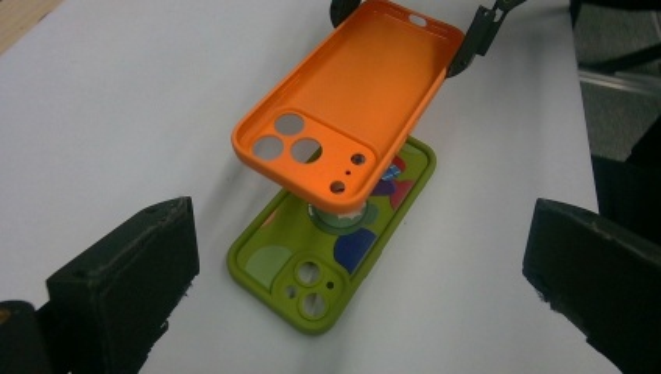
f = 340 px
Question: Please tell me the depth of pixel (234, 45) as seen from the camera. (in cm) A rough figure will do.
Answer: Roughly 31 centimetres from the viewpoint.

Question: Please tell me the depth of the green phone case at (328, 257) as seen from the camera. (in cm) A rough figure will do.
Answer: Roughly 20 centimetres from the viewpoint.

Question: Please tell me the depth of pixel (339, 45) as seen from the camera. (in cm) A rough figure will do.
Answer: Roughly 21 centimetres from the viewpoint.

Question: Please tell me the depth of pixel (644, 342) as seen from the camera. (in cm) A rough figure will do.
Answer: Roughly 6 centimetres from the viewpoint.

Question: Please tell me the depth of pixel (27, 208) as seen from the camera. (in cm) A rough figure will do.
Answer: Roughly 22 centimetres from the viewpoint.

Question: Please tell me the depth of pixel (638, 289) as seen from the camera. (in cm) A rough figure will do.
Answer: Roughly 6 centimetres from the viewpoint.

